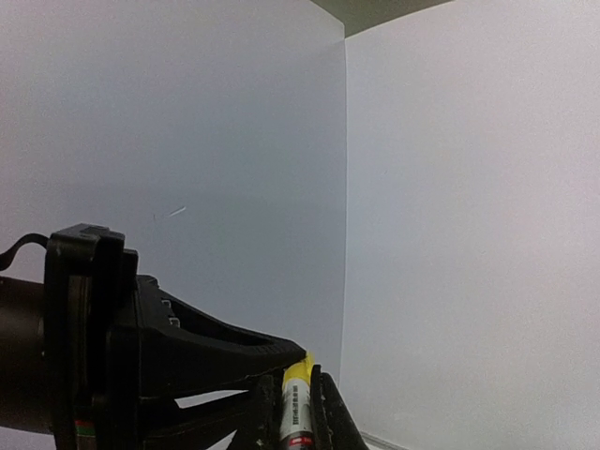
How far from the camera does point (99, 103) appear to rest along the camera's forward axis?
13.99 inches

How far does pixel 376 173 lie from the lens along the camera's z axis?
655 millimetres

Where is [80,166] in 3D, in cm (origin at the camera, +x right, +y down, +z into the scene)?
(-26.8, -7.5, 34.3)

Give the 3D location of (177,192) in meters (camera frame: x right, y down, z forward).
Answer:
(-0.165, -0.048, 0.442)

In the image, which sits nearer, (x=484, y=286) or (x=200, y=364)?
(x=200, y=364)

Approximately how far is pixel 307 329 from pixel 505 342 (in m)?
0.374

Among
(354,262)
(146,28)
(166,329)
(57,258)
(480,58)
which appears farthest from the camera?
(354,262)

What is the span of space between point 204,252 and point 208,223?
4.4cm

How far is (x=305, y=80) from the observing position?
2.037 feet

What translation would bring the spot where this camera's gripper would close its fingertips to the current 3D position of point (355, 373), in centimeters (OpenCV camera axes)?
(13.8, 27.8, 57.1)

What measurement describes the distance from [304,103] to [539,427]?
749mm

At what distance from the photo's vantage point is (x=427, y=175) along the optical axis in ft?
1.864

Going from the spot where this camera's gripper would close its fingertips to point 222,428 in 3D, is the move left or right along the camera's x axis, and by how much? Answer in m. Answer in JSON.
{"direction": "left", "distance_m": 0.027}

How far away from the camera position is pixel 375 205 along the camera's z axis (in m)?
0.655

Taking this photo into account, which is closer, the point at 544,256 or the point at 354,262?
the point at 544,256

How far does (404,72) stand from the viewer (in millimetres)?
602

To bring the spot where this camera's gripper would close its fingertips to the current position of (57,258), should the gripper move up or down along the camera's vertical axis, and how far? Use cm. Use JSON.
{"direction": "up", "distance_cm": 4.3}

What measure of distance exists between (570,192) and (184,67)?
62.9cm

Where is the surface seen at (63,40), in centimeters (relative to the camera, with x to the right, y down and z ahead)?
(-30.6, -24.7, 30.8)

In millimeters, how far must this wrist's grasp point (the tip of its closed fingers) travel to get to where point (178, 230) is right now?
389

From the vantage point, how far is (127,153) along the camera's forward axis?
0.387 meters

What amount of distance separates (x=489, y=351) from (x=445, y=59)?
0.546 metres

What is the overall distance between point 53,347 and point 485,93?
638 mm

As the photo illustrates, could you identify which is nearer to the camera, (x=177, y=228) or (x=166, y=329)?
(x=166, y=329)

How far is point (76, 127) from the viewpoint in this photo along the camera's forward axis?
33.6 centimetres

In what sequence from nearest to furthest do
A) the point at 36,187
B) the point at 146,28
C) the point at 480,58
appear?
1. the point at 36,187
2. the point at 146,28
3. the point at 480,58

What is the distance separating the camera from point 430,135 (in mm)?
562
